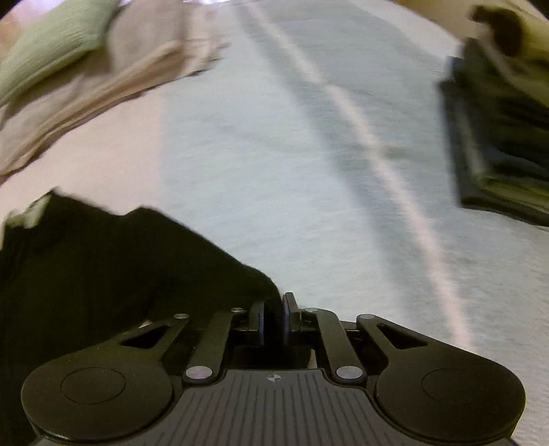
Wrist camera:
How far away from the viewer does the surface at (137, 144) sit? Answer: ~32.7 centimeters
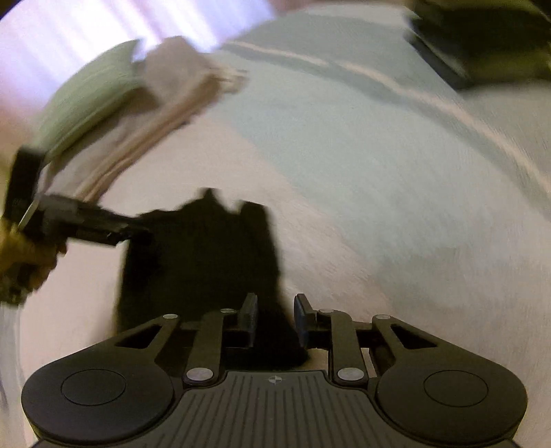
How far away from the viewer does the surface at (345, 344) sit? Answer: ~7.1 centimeters
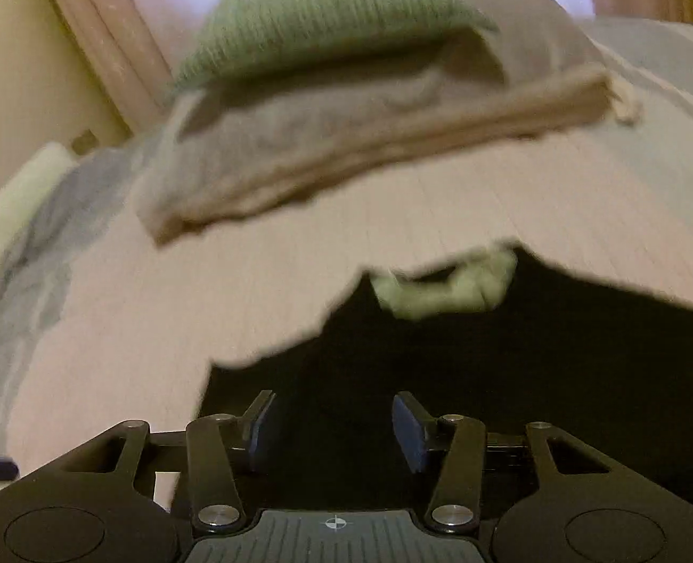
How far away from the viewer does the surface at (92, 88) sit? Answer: ~127.1 centimeters
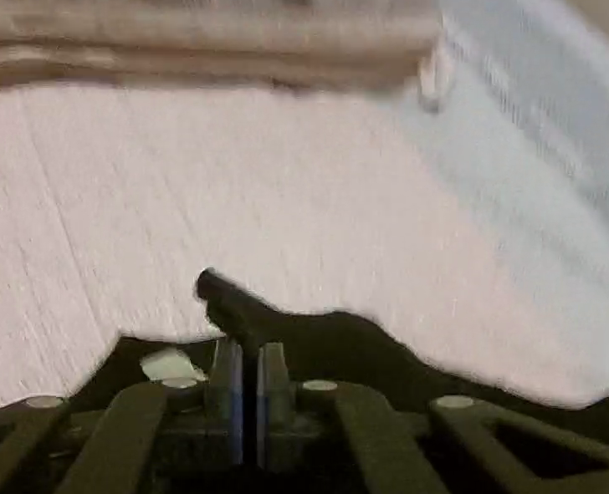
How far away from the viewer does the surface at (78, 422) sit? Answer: ~9.4 centimeters
